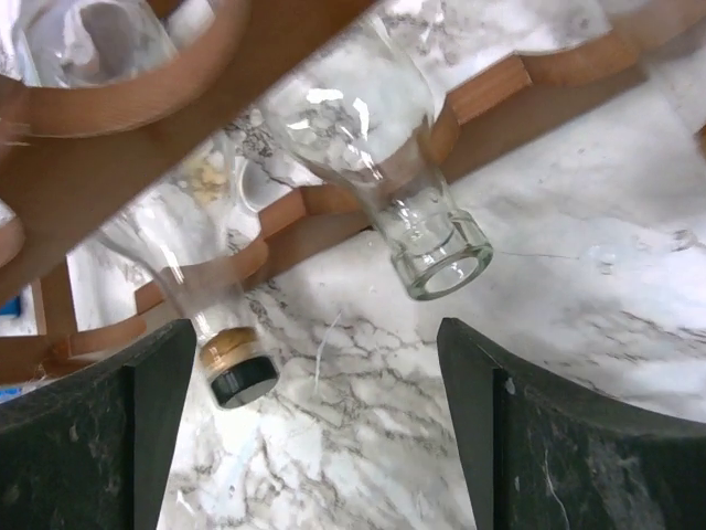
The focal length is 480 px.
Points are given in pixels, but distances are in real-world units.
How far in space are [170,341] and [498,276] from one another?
131 millimetres

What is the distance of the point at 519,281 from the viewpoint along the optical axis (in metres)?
0.194

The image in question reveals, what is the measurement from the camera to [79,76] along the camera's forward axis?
0.242 metres

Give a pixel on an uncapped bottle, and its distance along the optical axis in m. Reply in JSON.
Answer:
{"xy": [416, 221], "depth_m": 0.153}

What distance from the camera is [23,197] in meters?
0.127

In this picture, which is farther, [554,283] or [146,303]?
[146,303]

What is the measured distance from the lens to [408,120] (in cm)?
16.4

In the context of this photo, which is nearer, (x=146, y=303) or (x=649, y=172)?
(x=649, y=172)

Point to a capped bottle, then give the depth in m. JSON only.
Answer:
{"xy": [235, 370], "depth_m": 0.191}

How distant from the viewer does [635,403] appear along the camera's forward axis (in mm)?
170

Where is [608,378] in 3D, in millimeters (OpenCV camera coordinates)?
(92, 41, 175)

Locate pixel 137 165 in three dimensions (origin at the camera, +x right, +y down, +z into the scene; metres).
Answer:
(-0.060, -0.028, 0.130)

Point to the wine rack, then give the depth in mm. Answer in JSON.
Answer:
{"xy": [63, 110], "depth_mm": 111}

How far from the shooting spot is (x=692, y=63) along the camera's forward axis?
0.133 metres

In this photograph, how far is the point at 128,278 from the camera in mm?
327

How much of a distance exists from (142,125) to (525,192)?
14.5cm

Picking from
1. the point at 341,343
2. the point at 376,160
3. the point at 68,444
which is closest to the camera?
the point at 68,444

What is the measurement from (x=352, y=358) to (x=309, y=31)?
0.518 feet

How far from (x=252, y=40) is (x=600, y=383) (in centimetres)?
16.3

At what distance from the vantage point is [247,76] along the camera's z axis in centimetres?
11.3
